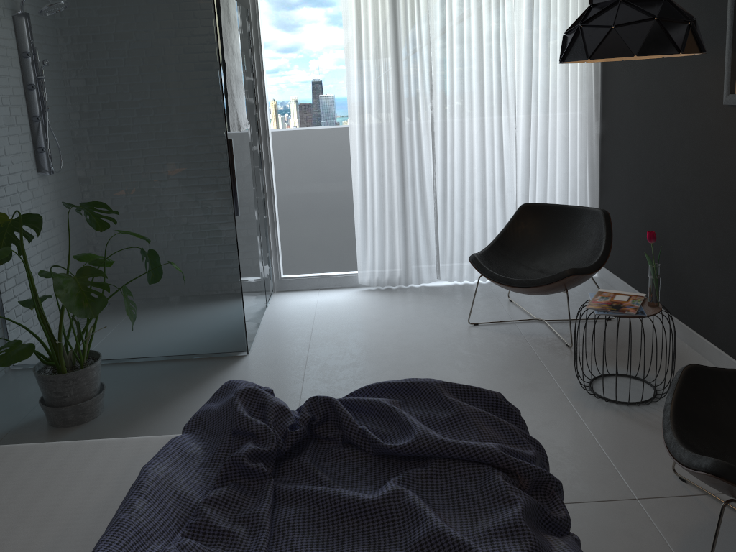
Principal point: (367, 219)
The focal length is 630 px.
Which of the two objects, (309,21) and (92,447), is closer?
(92,447)

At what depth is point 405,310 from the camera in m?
4.37

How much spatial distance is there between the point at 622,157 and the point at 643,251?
2.22ft

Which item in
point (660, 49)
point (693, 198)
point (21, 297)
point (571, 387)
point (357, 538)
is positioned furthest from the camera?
point (21, 297)

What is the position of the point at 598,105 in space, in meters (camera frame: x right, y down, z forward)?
(1.68, -0.83, 4.63)

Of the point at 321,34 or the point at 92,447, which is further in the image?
the point at 321,34

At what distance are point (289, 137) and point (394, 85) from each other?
88 cm

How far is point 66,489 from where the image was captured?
1.79m

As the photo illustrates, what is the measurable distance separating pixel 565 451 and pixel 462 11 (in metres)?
3.04

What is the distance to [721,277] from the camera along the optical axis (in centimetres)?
320

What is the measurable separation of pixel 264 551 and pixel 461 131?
3.63 metres

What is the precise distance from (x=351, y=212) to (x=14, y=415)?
8.49ft

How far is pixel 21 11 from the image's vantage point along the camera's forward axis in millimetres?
3358

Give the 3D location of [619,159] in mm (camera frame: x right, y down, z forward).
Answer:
(1730, -409, 4371)

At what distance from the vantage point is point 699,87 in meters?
3.30

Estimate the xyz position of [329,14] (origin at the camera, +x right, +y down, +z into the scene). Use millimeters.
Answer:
(-278, -1486, 4594)

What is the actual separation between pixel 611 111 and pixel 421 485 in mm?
3614

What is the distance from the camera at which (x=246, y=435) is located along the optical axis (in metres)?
1.72

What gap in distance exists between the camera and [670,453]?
1964 mm

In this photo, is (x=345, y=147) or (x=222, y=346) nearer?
(x=222, y=346)

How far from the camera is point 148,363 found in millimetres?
3721

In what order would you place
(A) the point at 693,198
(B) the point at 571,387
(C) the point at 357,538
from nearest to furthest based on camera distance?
(C) the point at 357,538
(B) the point at 571,387
(A) the point at 693,198

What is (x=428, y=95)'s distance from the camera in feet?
15.1
